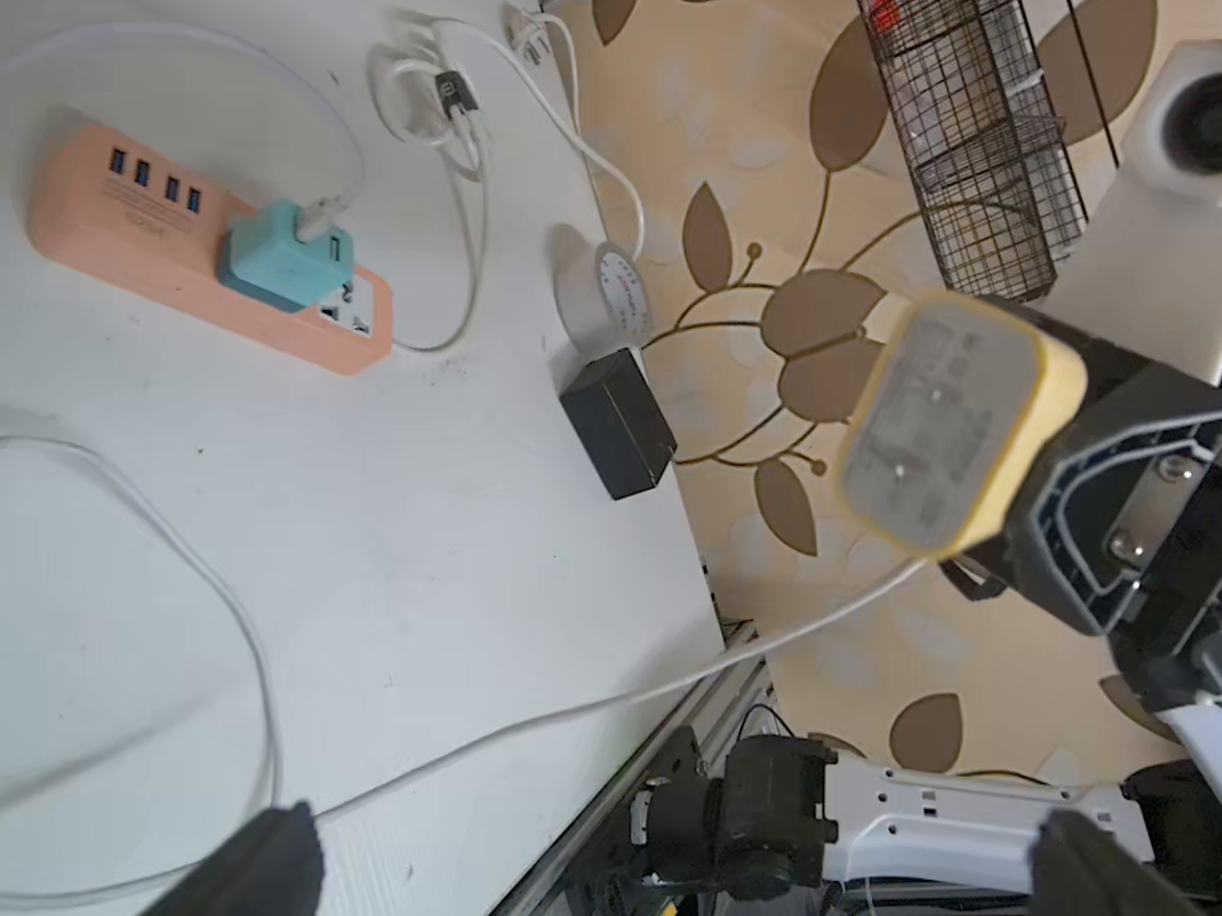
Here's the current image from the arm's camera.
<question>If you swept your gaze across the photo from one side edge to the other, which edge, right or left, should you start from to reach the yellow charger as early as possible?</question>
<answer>Right</answer>
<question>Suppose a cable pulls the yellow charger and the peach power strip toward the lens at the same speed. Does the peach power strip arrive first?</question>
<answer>No</answer>
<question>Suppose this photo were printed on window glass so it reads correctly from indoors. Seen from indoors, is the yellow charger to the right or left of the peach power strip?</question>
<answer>Right</answer>
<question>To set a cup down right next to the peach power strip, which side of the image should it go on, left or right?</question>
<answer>Left</answer>
